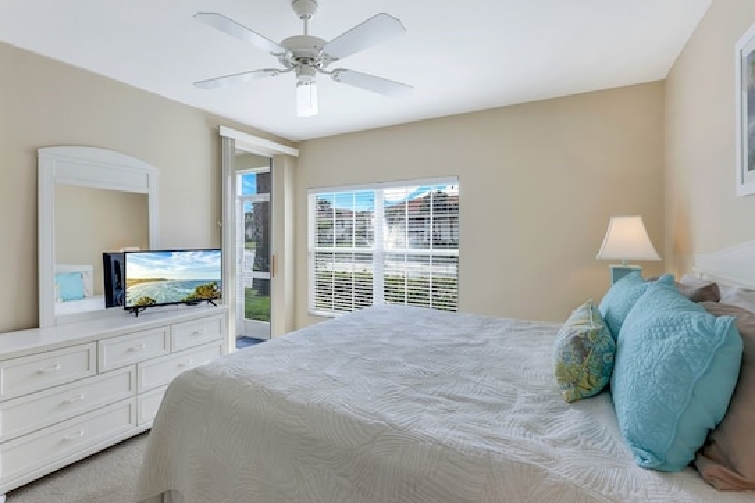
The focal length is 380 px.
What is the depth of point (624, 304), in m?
1.570
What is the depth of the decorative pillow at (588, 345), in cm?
130.0
